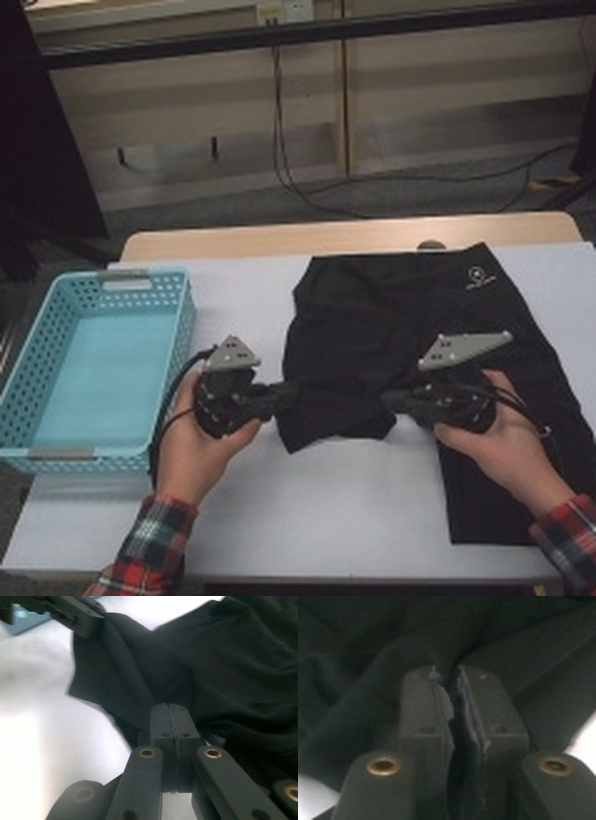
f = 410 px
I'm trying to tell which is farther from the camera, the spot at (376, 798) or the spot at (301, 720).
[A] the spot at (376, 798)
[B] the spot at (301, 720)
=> [B] the spot at (301, 720)
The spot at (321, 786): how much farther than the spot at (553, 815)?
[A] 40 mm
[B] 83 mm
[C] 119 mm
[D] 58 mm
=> [B] 83 mm
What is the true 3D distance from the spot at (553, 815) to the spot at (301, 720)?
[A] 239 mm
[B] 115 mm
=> [B] 115 mm
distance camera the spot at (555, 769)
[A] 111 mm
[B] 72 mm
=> [B] 72 mm
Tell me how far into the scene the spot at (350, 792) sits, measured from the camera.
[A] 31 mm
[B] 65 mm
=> [B] 65 mm
